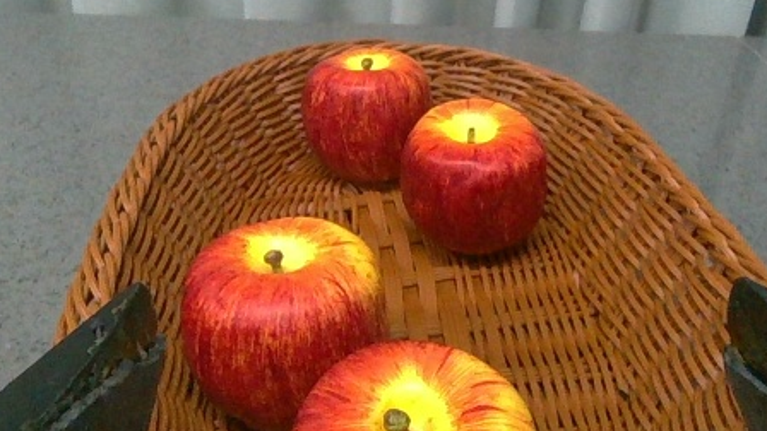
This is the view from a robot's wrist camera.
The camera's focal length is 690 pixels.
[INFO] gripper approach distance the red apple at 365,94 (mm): 234
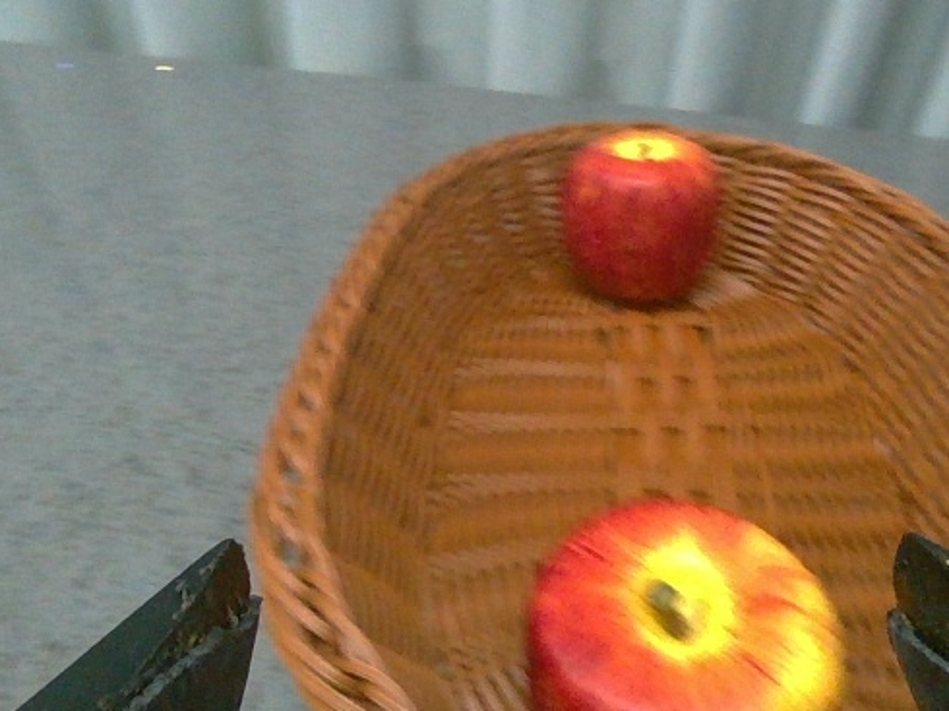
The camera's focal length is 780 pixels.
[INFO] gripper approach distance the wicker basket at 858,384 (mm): 193
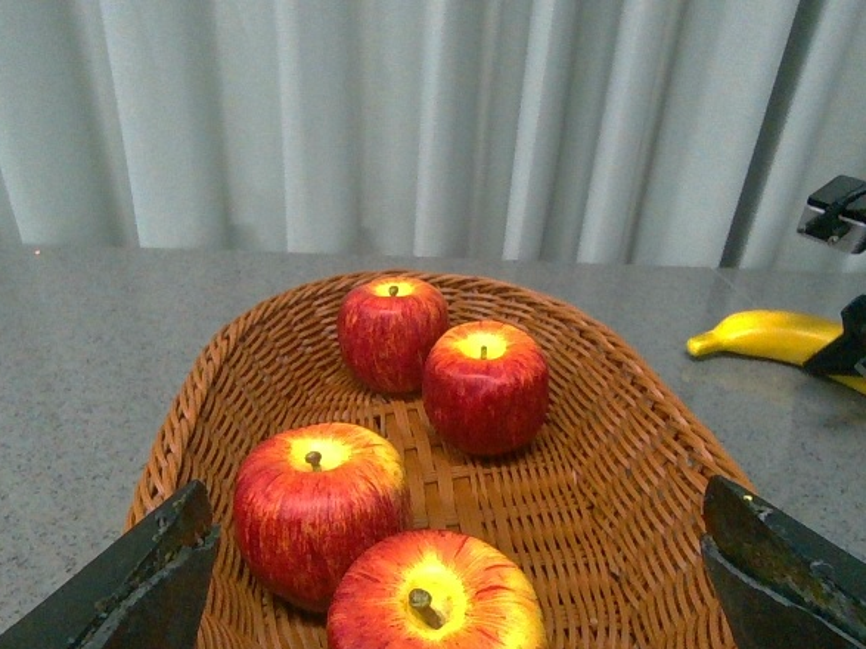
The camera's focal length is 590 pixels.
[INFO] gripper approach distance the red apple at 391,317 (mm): 234
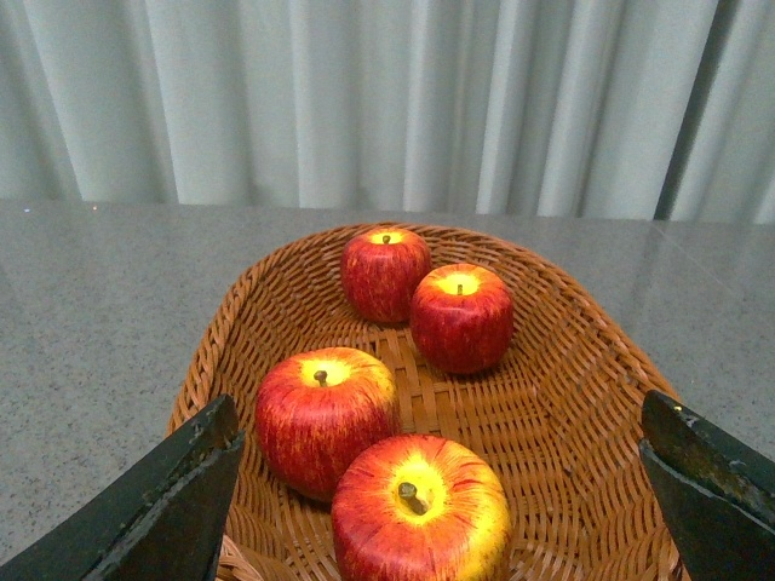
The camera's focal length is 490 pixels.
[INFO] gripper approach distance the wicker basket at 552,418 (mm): 140
